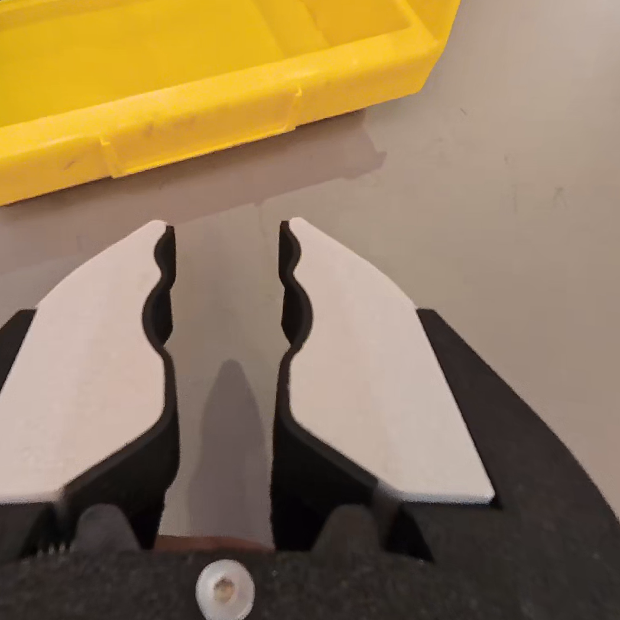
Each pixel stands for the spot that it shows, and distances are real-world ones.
[INFO] direct distance pixel x=418, y=240–pixel x=347, y=296: 12.9 centimetres
[INFO] pixel x=289, y=282 observed depth: 10.1 centimetres
[INFO] pixel x=347, y=296 distance to camera: 9.9 centimetres
[INFO] pixel x=399, y=160 depth value: 23.3 centimetres
[INFO] pixel x=418, y=240 depth value: 21.9 centimetres
[INFO] more remote of pixel x=331, y=425 and pixel x=560, y=252: pixel x=560, y=252
[INFO] pixel x=486, y=434 distance to camera: 7.7 centimetres
